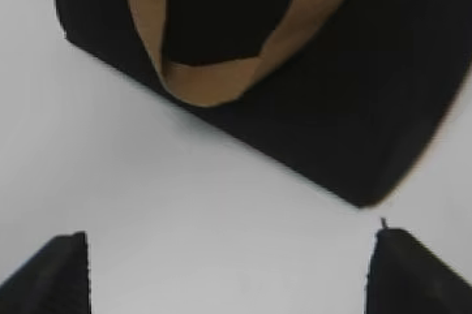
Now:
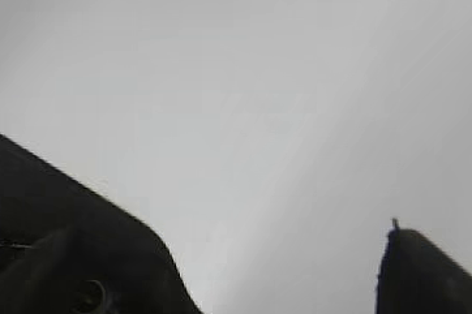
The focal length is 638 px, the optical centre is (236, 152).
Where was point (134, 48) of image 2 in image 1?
out of view
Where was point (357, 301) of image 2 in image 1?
out of view
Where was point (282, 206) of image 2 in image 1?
out of view
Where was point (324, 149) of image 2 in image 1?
out of view
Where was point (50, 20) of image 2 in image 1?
hidden
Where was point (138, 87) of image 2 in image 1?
out of view
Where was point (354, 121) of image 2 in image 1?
out of view
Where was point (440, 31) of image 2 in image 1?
out of view
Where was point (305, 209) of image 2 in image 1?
out of view
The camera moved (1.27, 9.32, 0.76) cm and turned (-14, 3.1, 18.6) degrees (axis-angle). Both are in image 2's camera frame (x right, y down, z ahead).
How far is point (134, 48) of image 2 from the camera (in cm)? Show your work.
Same point in image 1: out of view, so can't triangulate
Depth by eye ≈ 34.8 cm
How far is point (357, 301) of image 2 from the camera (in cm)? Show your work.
Same point in image 1: out of view, so can't triangulate
Depth by eye ≈ 29.8 cm
